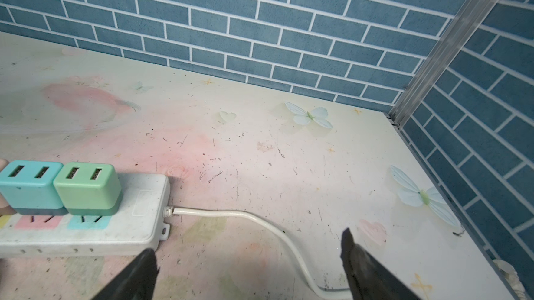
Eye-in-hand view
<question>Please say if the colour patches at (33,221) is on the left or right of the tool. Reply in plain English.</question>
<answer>The colour patches at (33,221) lies to the gripper's left.</answer>
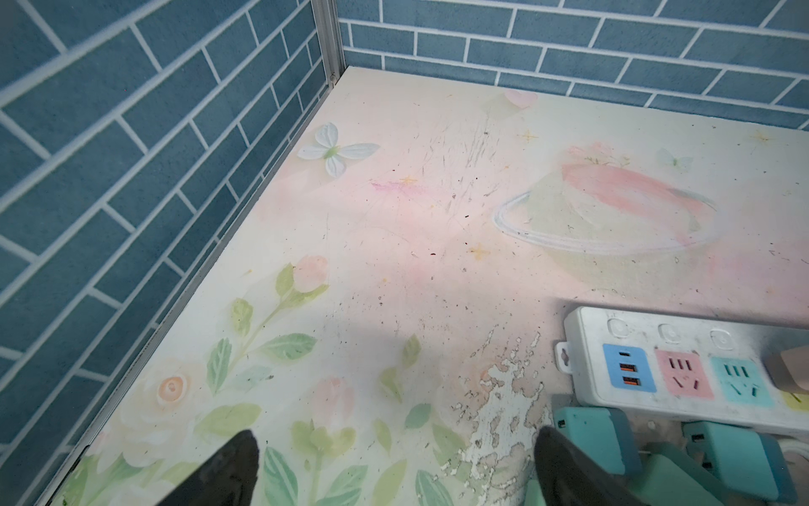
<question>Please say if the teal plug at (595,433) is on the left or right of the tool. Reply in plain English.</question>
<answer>The teal plug at (595,433) lies to the gripper's right.</answer>
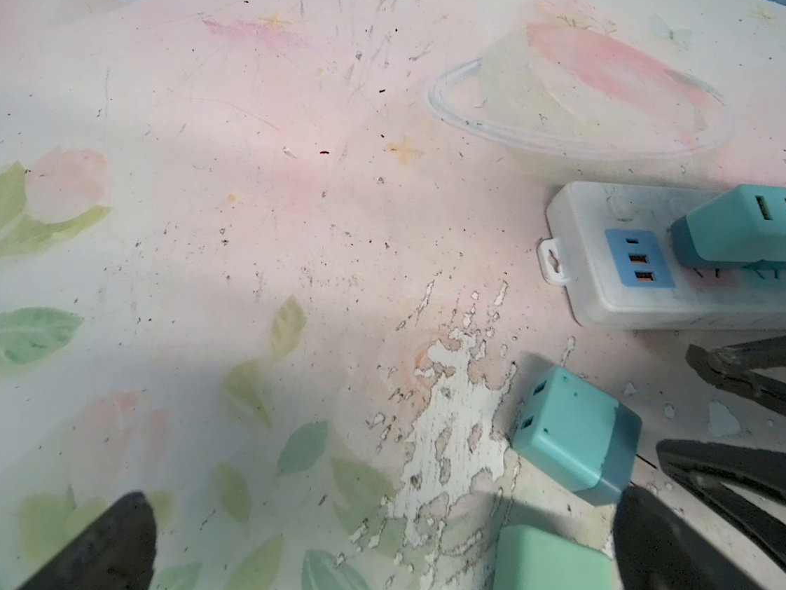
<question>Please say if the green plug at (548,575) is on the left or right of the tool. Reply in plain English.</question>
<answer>The green plug at (548,575) lies to the gripper's right.</answer>
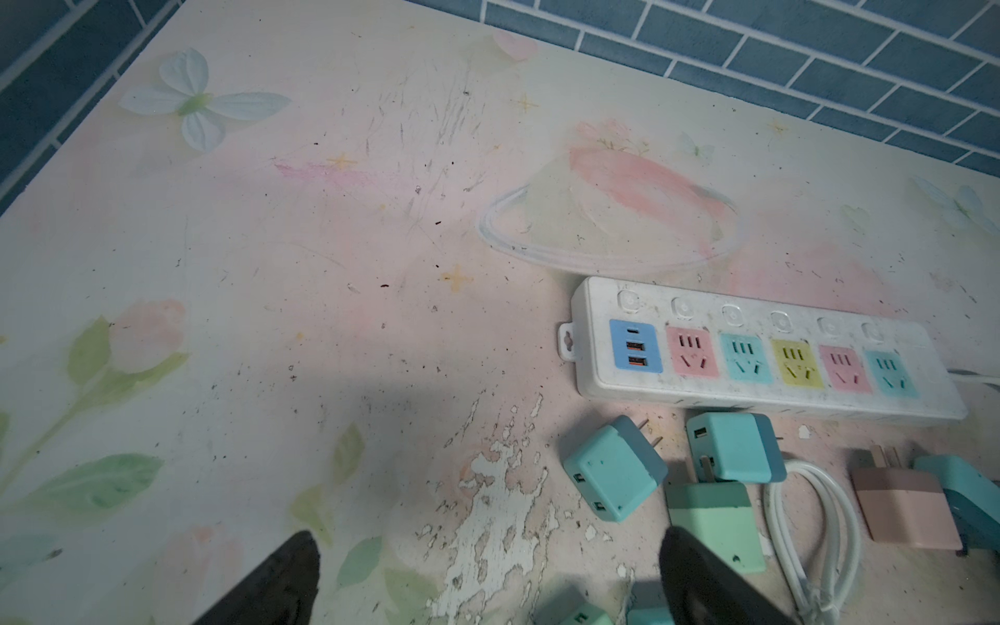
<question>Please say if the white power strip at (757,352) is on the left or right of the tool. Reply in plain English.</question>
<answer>The white power strip at (757,352) lies to the gripper's right.</answer>
